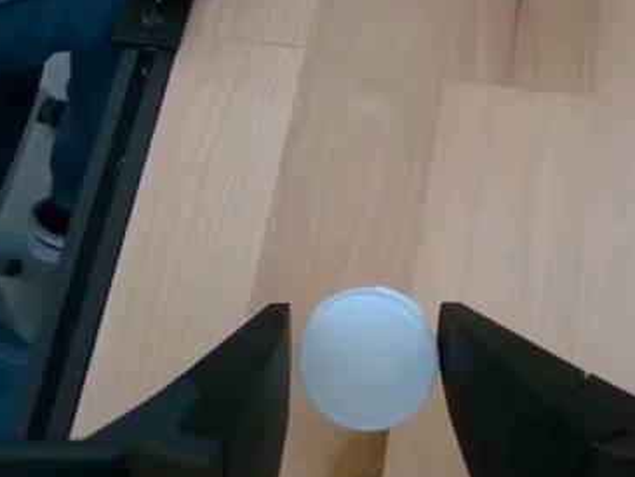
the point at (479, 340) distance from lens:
8.7 cm.
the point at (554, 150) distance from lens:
17.5 cm.
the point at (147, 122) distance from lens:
19.0 cm.
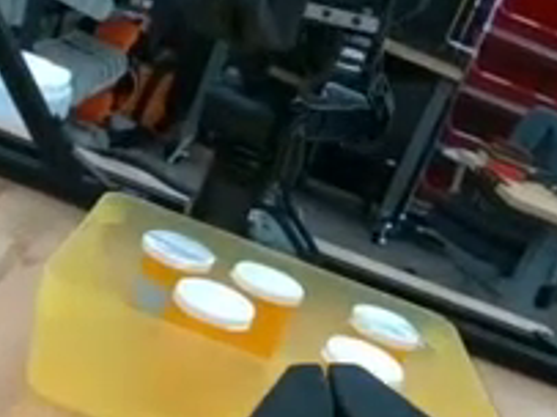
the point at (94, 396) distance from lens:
44.3 cm.
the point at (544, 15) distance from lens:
413.3 cm.
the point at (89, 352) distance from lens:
43.5 cm.
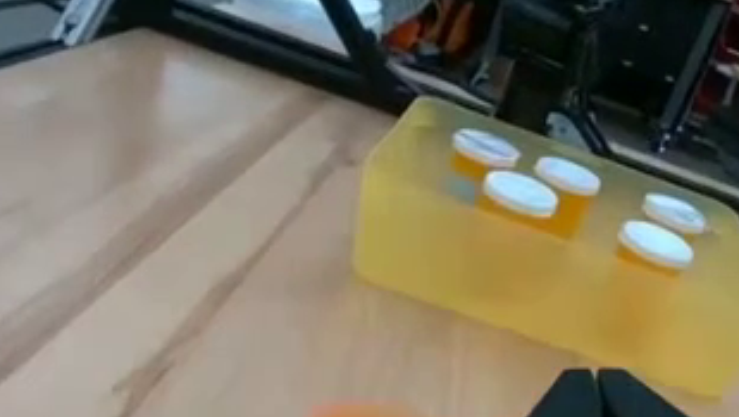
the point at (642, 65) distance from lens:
394.9 cm.
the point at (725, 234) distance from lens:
50.6 cm.
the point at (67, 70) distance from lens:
61.8 cm.
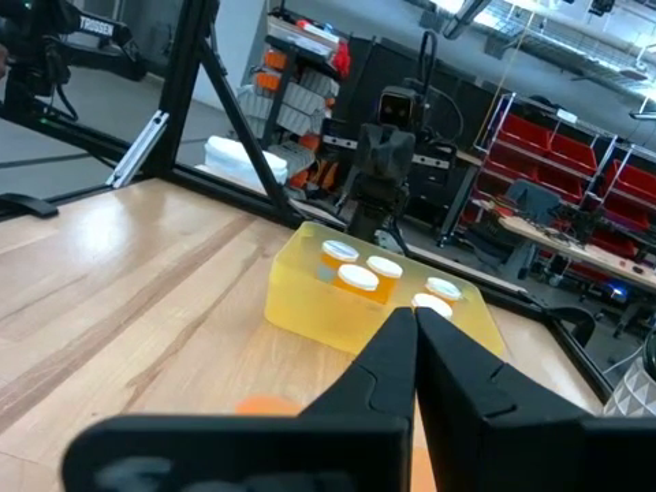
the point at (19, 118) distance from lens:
77.2 cm.
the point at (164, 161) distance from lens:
76.1 cm.
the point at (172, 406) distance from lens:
32.1 cm.
